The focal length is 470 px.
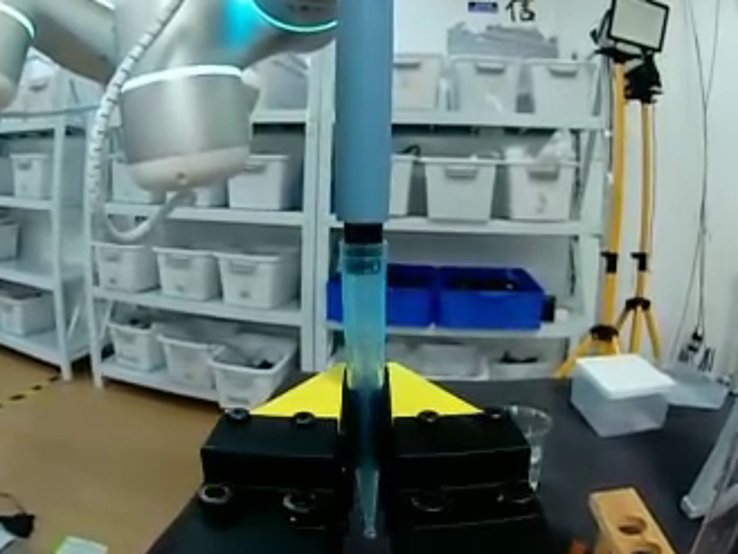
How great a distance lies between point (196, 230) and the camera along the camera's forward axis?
2452mm

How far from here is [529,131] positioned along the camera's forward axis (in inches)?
79.36

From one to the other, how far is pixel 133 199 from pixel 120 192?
9.3cm

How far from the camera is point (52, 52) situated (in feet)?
1.379

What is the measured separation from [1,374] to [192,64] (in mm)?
2695

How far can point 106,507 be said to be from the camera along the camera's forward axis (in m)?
1.286

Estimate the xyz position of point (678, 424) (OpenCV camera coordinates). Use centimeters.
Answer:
(40.5, 21.5, 51.5)

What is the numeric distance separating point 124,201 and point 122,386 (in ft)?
3.195

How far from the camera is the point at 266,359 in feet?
6.956

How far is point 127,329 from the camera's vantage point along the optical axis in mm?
2168

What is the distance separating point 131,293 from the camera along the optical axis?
6.740 ft

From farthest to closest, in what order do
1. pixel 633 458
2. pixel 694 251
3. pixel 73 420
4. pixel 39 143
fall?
pixel 39 143 → pixel 694 251 → pixel 73 420 → pixel 633 458

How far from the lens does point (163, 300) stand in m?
2.062

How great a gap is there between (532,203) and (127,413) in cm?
200.0

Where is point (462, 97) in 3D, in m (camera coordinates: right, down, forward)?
(0.374, -0.701, 1.762)

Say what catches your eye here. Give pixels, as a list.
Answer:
- small beaker (536,440)
- pipette shaft (365,28)

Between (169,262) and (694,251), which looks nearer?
(169,262)

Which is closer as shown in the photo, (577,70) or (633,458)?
(633,458)
